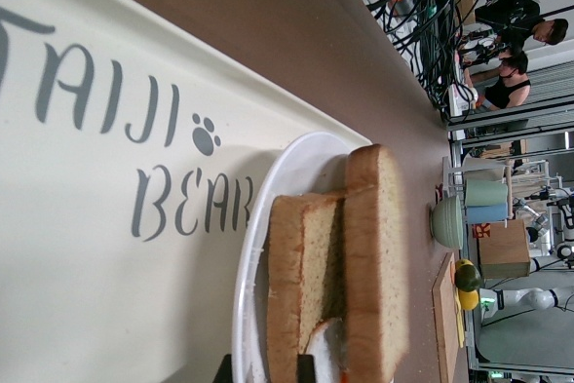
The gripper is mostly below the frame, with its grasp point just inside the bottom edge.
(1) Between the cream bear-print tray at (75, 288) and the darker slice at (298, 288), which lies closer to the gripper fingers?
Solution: the darker slice
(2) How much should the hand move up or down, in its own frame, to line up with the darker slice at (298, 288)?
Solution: up: 3.4 cm
